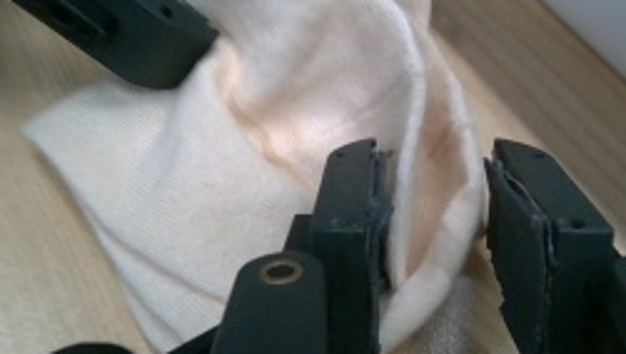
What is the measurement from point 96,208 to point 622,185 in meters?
0.115

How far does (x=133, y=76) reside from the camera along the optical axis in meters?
0.116

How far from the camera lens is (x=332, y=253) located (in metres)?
0.071

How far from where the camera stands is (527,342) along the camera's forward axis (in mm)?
73

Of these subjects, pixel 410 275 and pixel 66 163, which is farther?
pixel 66 163

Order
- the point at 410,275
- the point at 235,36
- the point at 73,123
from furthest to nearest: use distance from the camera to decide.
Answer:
the point at 73,123 > the point at 235,36 > the point at 410,275

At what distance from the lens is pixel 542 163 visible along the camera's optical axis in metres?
0.083

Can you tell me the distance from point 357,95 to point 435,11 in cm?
6.7

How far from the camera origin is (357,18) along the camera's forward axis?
0.094m

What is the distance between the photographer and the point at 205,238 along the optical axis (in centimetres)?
10.2

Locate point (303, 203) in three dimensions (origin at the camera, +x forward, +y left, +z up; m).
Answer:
(0.100, 0.001, -0.005)

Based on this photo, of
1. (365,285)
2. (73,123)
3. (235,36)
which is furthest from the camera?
(73,123)

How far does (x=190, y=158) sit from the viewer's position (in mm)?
105

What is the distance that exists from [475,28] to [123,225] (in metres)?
0.101

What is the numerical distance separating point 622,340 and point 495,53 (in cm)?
9.6

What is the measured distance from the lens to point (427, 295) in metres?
0.089

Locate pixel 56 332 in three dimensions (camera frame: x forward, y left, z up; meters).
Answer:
(0.123, 0.053, -0.032)

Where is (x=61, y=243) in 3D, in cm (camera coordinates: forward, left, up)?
(13.3, 5.7, -1.5)

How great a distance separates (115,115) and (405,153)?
0.223 feet

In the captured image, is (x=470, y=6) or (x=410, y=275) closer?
(x=410, y=275)

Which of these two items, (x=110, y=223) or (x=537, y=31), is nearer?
(x=110, y=223)

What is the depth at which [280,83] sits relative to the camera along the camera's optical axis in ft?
0.347

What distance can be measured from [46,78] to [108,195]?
64mm
